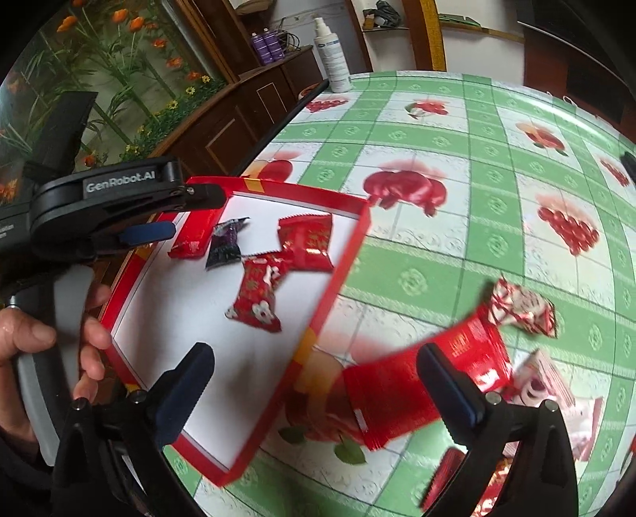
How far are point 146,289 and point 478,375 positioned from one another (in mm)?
352

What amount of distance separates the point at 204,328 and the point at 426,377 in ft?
0.626

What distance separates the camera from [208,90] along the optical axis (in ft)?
2.642

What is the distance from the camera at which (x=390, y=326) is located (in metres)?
0.170

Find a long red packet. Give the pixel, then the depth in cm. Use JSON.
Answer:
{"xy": [425, 386], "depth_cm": 9.5}

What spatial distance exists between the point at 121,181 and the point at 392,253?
194mm

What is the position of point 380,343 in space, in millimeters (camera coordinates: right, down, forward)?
(48, 50, 166)

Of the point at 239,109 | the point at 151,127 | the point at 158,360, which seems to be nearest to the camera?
the point at 158,360

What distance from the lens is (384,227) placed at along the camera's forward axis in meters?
0.210

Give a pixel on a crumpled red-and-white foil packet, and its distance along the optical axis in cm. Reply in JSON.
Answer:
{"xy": [520, 308], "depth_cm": 12.4}

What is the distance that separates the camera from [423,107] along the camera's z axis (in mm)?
287

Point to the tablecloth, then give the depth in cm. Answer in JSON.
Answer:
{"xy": [429, 119], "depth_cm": 26.6}

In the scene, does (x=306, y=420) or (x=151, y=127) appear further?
(x=151, y=127)

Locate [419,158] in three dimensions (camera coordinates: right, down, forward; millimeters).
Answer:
(120, -133, 238)

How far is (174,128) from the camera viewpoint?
0.754 metres

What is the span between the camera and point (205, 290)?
229mm

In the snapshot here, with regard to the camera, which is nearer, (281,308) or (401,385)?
(401,385)

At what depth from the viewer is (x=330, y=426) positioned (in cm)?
14.9

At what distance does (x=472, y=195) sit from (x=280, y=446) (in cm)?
27.9

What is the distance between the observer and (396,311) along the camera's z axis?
0.173 metres
